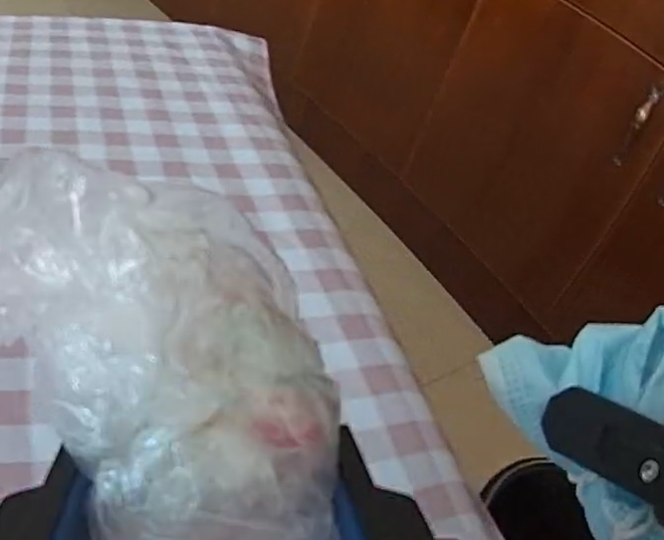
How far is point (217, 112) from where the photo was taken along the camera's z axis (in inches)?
14.72

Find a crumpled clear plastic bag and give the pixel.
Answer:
[163,366]

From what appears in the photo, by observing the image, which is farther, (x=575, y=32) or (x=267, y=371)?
(x=575, y=32)

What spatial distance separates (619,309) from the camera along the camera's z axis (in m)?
0.85

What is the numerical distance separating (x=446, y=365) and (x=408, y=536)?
0.91 m

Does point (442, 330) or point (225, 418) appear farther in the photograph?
point (442, 330)

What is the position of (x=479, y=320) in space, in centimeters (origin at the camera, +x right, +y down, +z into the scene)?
(26.5, 8.7, 106.4)

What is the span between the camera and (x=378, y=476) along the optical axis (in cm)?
21.4

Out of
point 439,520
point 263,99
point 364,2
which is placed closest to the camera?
point 439,520

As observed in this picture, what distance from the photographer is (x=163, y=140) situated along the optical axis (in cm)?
33.0

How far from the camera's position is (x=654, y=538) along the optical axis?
0.14m

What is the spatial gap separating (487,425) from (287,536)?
0.88 meters

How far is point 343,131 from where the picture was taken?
1.24 m

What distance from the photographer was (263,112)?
394 mm

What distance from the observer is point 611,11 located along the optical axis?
2.481 feet

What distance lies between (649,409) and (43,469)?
18.1 cm

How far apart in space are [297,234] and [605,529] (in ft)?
0.67

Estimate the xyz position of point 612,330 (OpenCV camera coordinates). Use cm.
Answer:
(8.1, 1.6, 16.0)
